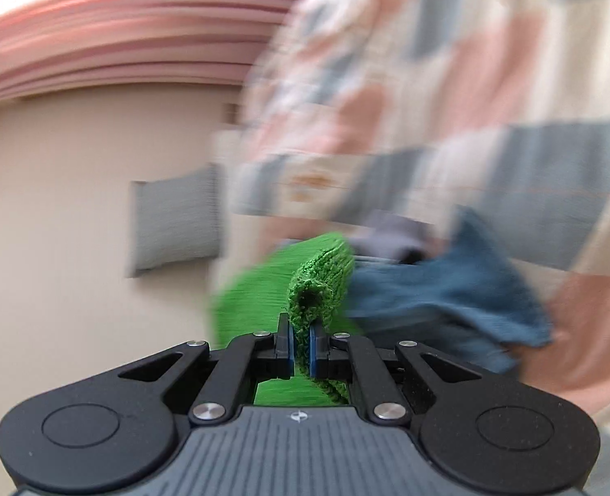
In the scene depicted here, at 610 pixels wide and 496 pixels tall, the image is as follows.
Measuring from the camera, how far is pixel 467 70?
0.25 m

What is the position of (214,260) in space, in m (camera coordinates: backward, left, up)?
(-1.044, 0.320, -0.043)

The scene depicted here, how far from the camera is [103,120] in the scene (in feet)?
3.97

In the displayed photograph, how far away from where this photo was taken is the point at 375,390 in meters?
0.06

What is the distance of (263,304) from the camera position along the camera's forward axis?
36.4 cm

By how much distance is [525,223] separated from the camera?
208 mm

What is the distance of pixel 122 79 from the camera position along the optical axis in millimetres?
1169

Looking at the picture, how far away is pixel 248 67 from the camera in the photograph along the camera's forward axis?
57.45 inches

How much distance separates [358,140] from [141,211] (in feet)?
3.06

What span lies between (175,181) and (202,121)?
1.576 ft

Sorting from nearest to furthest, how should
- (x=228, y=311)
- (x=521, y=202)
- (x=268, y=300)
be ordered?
(x=521, y=202)
(x=268, y=300)
(x=228, y=311)

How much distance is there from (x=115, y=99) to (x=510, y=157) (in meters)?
1.75

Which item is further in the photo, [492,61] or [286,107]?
[286,107]

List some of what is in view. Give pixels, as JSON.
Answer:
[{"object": "green sweater", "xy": [319, 282]}]

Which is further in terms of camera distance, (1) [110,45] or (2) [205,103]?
(2) [205,103]

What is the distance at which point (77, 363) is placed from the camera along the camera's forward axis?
87.0 cm

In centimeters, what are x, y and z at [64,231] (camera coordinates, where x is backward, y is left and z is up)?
(-100.7, 103.4, 7.9)

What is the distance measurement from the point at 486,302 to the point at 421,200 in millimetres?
157
